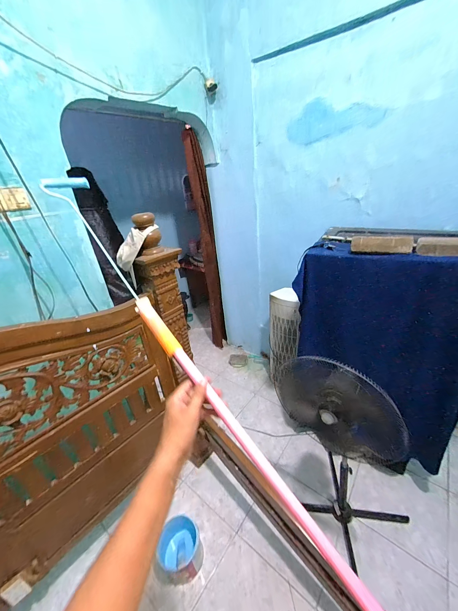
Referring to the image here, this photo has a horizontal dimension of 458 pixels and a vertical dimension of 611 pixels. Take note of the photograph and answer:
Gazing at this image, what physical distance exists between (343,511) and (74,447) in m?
1.31

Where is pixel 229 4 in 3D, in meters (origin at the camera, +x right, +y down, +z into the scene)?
(0.001, -1.648, 1.312)

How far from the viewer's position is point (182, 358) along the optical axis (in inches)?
17.95

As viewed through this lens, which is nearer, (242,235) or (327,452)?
(327,452)

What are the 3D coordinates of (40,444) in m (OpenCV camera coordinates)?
(-0.677, 0.497, 0.859)

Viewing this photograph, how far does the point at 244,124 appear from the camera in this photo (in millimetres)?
1543

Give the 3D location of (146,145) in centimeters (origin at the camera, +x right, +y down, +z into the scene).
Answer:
(-80.7, -157.5, 235.7)

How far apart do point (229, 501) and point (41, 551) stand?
815 millimetres

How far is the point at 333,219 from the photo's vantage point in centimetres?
150.8

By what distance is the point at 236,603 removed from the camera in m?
0.98

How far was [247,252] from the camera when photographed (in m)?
1.98

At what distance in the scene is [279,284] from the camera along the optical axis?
199.0cm

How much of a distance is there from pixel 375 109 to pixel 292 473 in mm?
1968

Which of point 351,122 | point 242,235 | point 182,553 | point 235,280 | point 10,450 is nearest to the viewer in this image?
point 10,450

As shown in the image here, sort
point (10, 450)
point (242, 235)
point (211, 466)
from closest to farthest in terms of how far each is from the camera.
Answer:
point (10, 450)
point (211, 466)
point (242, 235)

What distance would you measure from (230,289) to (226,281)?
8.5 centimetres

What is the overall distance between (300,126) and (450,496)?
7.026 feet

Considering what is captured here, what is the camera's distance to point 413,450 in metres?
1.23

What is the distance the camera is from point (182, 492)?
4.473 feet

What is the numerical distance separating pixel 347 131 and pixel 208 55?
1.02 meters

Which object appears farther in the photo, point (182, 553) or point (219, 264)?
point (219, 264)

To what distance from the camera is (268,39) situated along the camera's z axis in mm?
1311

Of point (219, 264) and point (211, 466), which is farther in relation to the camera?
point (219, 264)
